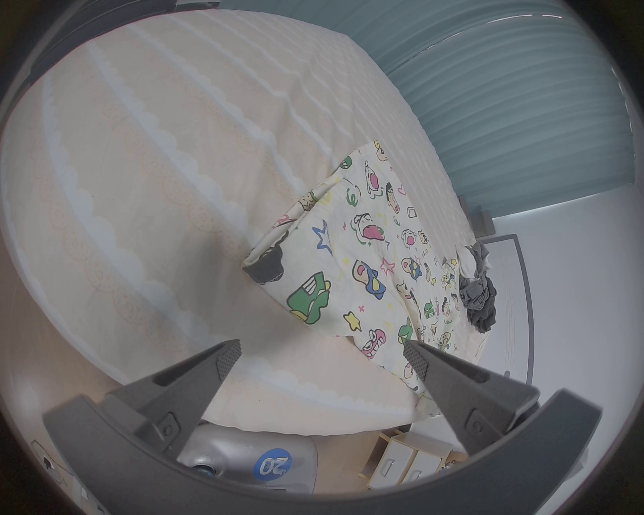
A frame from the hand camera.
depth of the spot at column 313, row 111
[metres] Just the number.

0.202

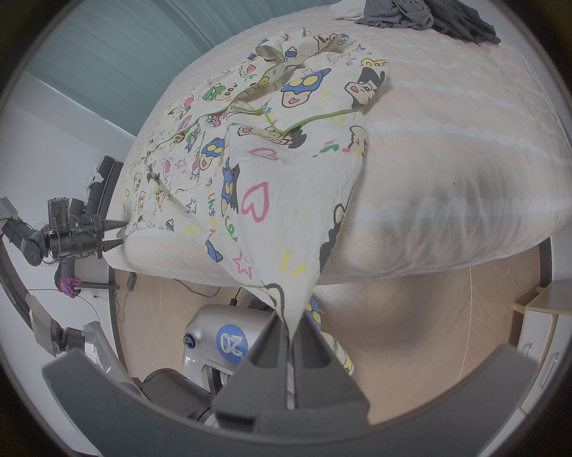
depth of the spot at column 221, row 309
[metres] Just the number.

0.380

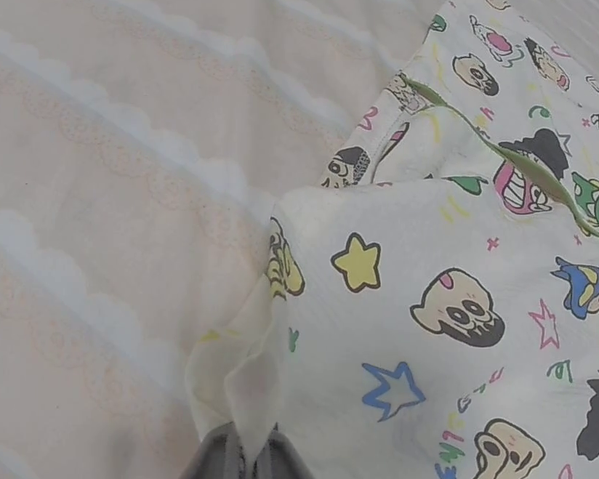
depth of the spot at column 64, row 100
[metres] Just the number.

0.160

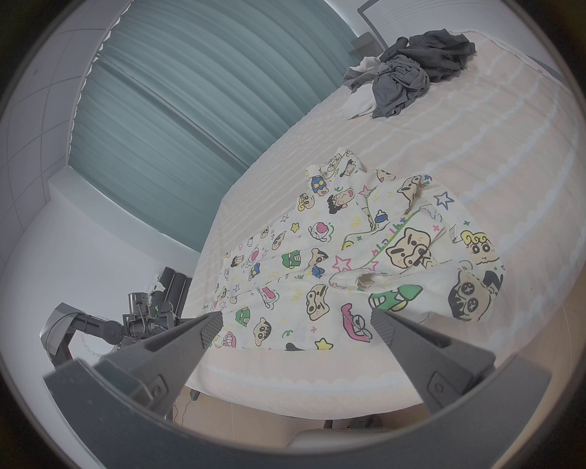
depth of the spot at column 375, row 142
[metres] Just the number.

0.311

